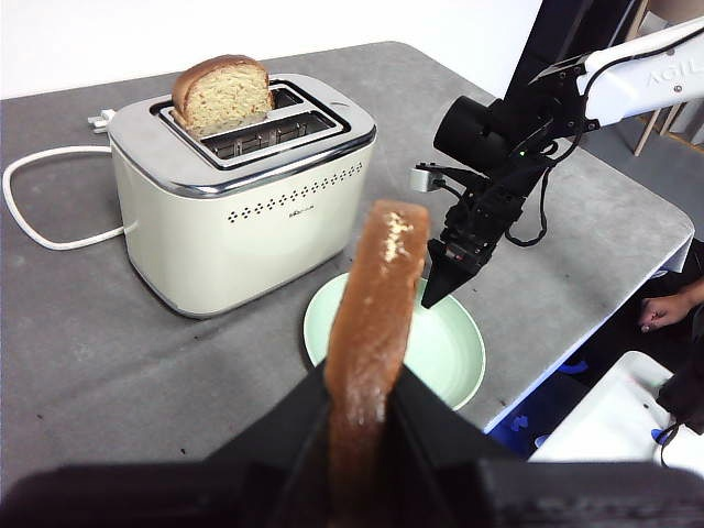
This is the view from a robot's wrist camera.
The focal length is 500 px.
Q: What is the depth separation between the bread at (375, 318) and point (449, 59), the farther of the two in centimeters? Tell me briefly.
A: Roughly 129.0 centimeters farther from the camera.
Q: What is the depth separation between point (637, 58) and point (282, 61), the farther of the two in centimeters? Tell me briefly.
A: Roughly 58.1 centimeters farther from the camera.
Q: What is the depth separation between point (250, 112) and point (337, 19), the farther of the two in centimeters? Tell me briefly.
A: Roughly 53.8 centimeters farther from the camera.
